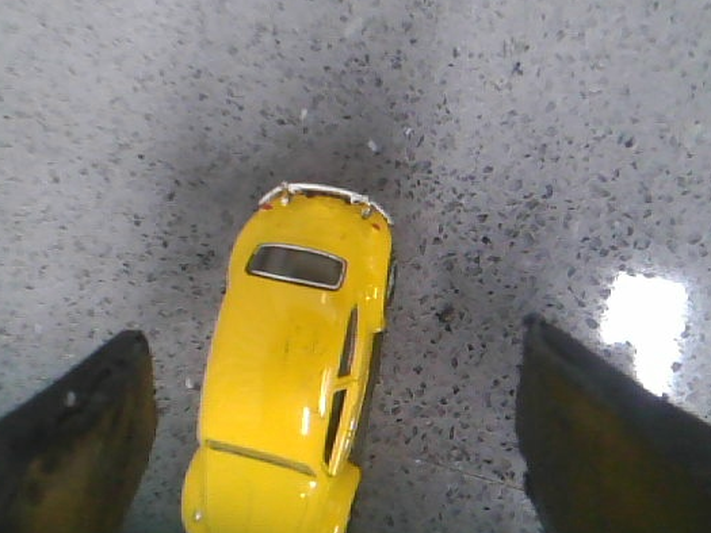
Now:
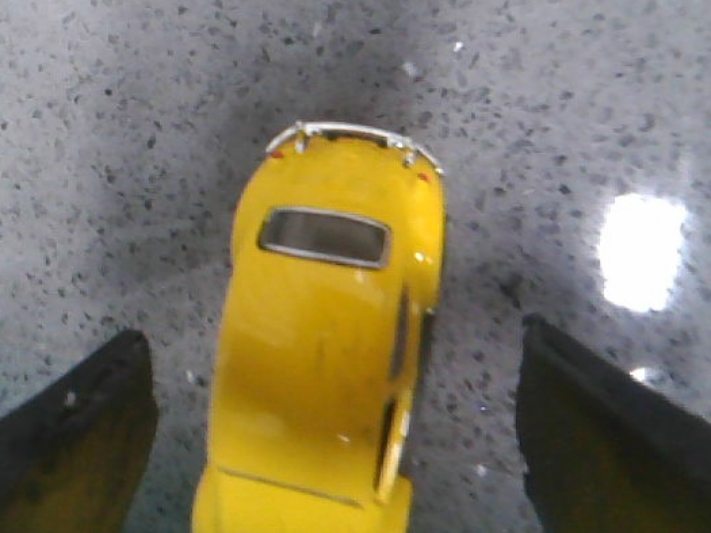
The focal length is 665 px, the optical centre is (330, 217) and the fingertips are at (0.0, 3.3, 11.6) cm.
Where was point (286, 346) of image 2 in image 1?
[261, 347]
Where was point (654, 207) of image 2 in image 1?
[552, 256]
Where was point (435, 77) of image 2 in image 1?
[391, 153]
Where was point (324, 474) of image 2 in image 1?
[286, 447]
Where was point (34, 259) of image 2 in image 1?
[71, 285]
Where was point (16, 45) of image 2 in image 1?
[72, 119]
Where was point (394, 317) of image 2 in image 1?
[345, 326]
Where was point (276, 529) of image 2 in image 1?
[248, 494]
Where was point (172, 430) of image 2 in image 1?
[171, 428]
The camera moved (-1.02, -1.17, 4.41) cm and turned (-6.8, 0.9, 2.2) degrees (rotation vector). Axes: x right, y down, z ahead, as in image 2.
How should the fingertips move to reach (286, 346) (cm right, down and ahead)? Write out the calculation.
Same point in image 1: (261, 347)
Lens distortion: small
Without the rotation = (261, 347) rotated by (6.8, -0.9, -2.2) degrees = (255, 269)
Shift in y = 269 - 346 = -77 px
Pixels from centre = 269 - 217 = 52 px
Depth = (focal length * move down - pixels from centre * move ahead) / shift = (665 * (-1.17) - 52 * 4.41) / (-77) = (-778.05 - 229.32) / (-77) = -1007.37 / (-77) = 13.1 cm
Right of the camera = (x - centre x) * depth / focal length = (286 - 330) * 13.1 / 665 = -0.9 cm
Down from the camera = (y - centre y) * depth / focal length = (346 - 217) * 13.1 / 665 = 2.5 cm
Offset = (right, down, depth) - fingertips = (-0.9, 2.5, 13.1) - (0.0, 3.3, 11.6) = (-0.9, -0.8, 1.5) cm
Between the fingers? no
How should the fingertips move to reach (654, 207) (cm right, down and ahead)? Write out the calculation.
Same point in image 1: (552, 256)
Lens distortion: small
Without the rotation = (552, 256) rotated by (6.8, -0.9, -2.2) degrees = (540, 169)
Shift in x = 540 - 654 = -114 px
Pixels from centre = 540 - 330 = 210 px
Depth = (focal length * move right - pixels from centre * move ahead) / shift = (665 * (-1.02) - 210 * 4.41) / (-114) = (-678.3 - 926.1) / (-114) = -1604.4 / (-114) = 14.1 cm
Right of the camera = (x - centre x) * depth / focal length = (654 - 330) * 14.1 / 665 = 6.9 cm
Down from the camera = (y - centre y) * depth / focal length = (207 - 217) * 14.1 / 665 = -0.2 cm
Offset = (right, down, depth) - fingertips = (6.9, -0.2, 14.1) - (0.0, 3.3, 11.6) = (6.9, -3.5, 2.5) cm
Between the fingers? no
